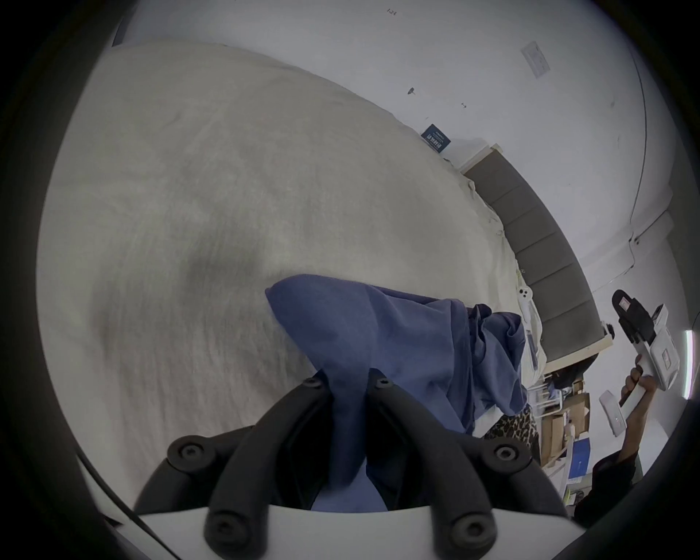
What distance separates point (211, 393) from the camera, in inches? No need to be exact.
3

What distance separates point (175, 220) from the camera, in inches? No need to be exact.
4

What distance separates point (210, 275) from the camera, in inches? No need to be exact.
4

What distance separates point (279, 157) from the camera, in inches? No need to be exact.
7

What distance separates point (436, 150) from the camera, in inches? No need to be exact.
40

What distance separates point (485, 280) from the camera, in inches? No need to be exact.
16

